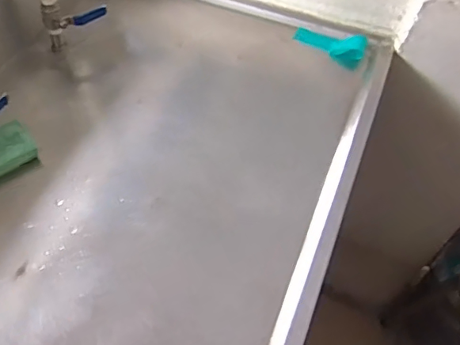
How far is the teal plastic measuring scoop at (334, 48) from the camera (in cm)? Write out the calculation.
Edges: (293, 38), (367, 47)
Actual size ~ 13.5 cm
Size in the image = sqrt((367 - 293)**2 + (47 - 38)**2) = 75 px
Focal length ~ 500 px
Depth = focal length * actual size / size in the image = 500 * 13.5 / 75 = 90.0 cm
